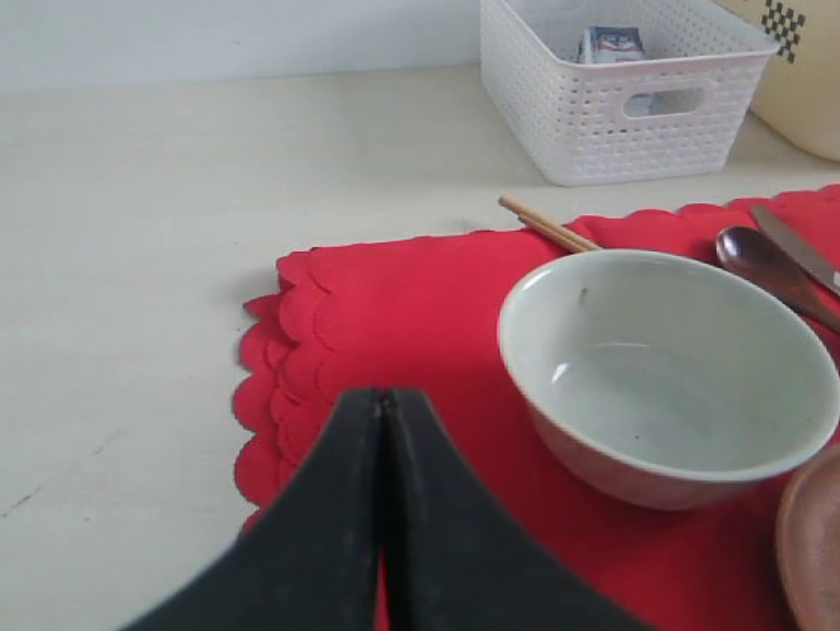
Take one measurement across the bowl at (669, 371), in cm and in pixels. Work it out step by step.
Real size ≈ 12.0 cm
Edges: (537, 433), (788, 308)
Apparent size = √((788 - 537)² + (433 - 308)²) = 280 px
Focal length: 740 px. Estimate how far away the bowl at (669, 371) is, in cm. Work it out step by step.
Distance = focal length · real size / apparent size = 740 · 12.0 / 280 = 31.7 cm
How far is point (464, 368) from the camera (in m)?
0.359
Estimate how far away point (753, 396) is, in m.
0.319
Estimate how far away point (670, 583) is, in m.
0.274
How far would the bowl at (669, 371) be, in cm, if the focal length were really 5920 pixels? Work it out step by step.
Distance = focal length · real size / apparent size = 5920 · 12.0 / 280 = 253.7 cm
